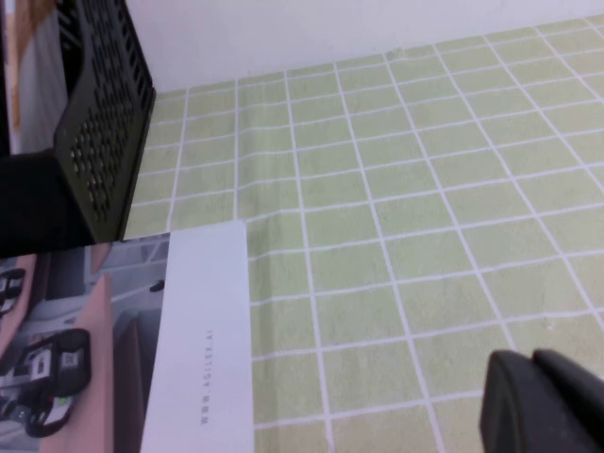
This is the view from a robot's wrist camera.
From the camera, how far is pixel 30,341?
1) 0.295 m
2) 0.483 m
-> 1
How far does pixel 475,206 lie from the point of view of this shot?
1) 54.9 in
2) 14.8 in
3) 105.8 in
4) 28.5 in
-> 2
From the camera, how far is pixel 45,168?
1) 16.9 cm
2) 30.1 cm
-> 2
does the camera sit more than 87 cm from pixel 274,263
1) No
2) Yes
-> 1
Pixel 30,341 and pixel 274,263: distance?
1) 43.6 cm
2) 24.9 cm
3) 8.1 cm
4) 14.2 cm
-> 4
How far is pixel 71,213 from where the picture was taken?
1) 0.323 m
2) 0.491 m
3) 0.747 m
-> 1
